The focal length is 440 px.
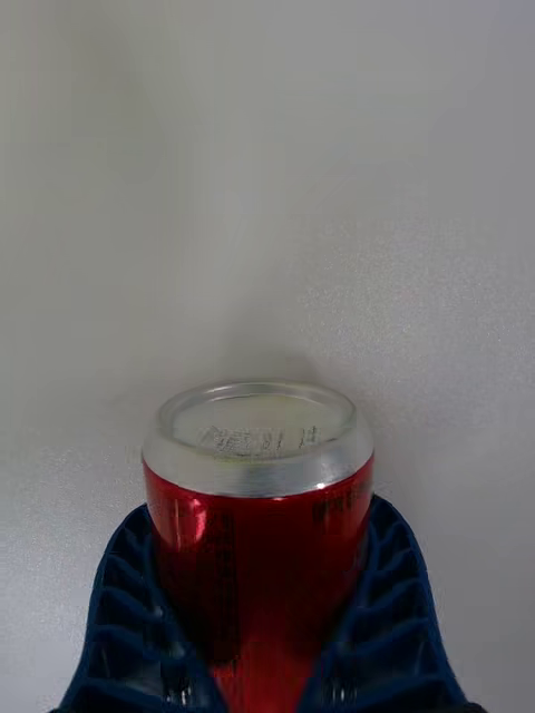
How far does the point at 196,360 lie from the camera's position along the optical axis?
130mm

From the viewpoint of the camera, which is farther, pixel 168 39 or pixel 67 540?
pixel 67 540

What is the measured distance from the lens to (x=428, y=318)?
0.13 meters

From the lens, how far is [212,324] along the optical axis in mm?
128

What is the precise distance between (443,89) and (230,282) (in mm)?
76

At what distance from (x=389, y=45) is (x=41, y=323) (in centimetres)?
12.3

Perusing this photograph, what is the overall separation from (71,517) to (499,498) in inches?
5.36

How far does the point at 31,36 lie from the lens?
0.11 metres

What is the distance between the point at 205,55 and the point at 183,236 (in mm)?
47

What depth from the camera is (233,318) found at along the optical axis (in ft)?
0.42

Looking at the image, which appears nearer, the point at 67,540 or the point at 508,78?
the point at 508,78

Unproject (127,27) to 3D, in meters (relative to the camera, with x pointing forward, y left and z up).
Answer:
(0.113, 0.036, 0.086)

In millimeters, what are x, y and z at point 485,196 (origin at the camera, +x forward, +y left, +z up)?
(119, -60, 45)

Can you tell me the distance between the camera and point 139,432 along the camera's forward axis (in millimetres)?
135

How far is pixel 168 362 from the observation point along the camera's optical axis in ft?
0.43

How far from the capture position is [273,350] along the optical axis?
0.13m

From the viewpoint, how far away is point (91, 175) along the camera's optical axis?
0.396 ft

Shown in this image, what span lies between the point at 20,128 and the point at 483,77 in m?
0.12

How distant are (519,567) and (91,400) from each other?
0.15 metres

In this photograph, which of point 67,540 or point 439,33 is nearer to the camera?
point 439,33

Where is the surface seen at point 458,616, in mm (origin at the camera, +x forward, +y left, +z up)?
(143, -64, -85)
